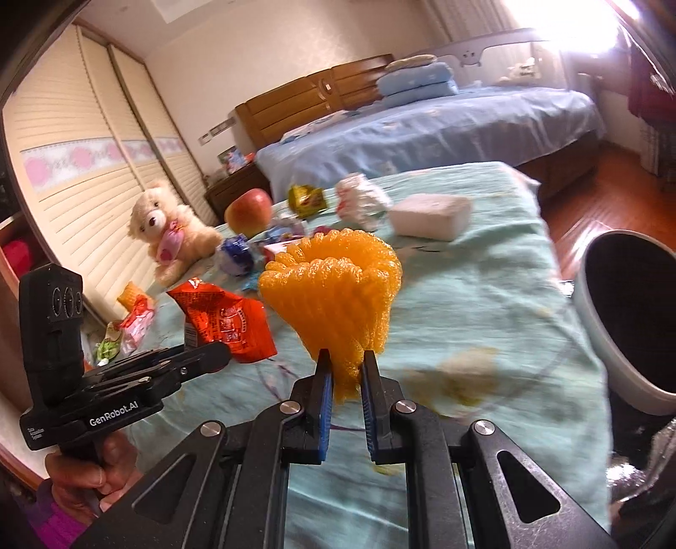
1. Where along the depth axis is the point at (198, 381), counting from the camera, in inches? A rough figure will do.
9 inches
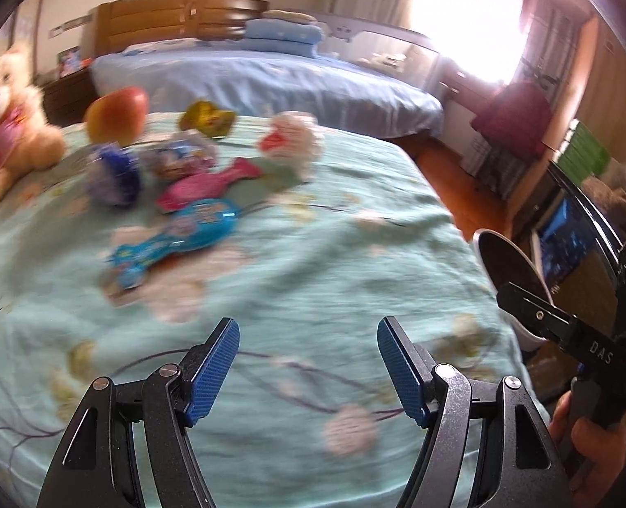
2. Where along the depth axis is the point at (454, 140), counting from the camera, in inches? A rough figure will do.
83 inches
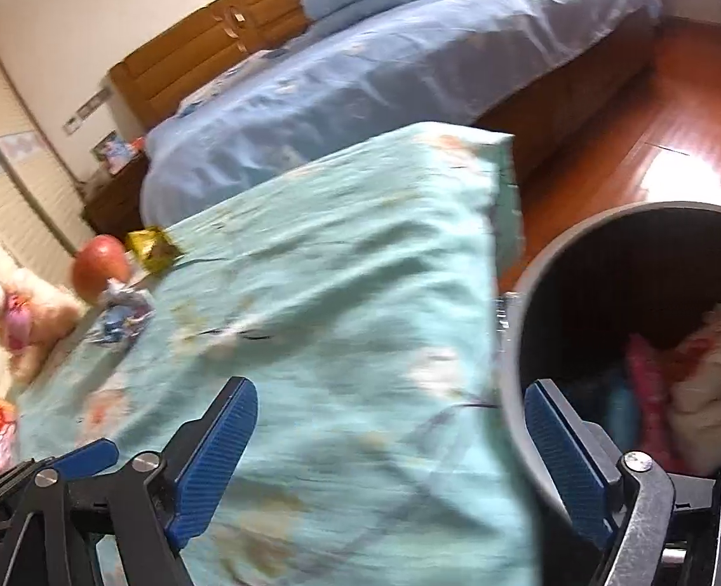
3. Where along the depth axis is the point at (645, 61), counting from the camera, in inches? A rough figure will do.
39 inches
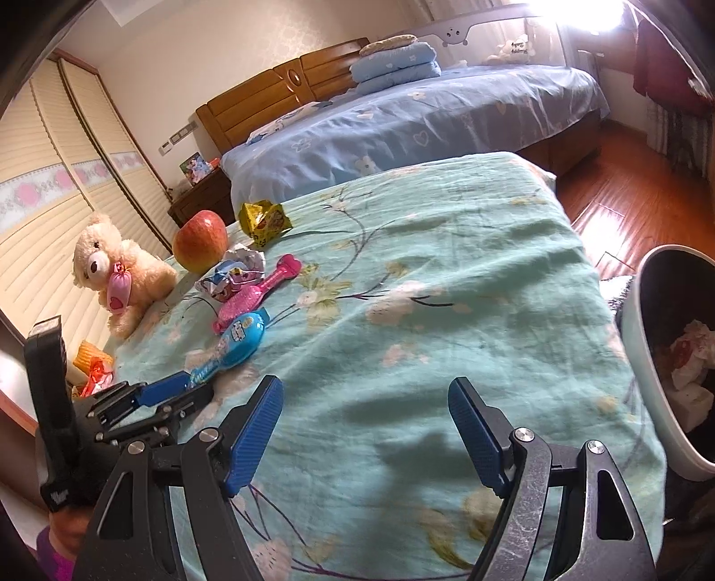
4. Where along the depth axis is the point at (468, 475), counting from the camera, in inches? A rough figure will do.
4 inches
